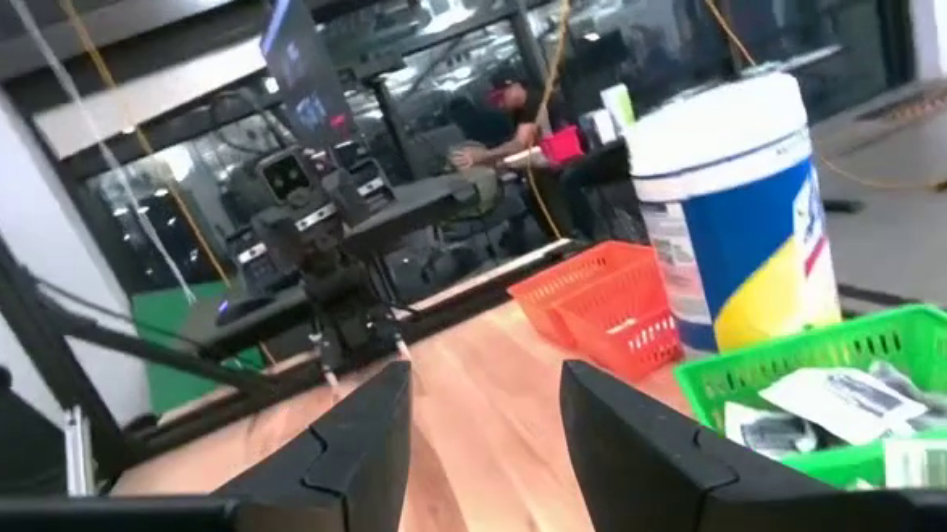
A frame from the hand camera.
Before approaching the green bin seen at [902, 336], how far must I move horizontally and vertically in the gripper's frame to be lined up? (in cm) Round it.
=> right: 27 cm / down: 8 cm
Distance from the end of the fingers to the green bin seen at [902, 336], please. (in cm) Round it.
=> 34 cm
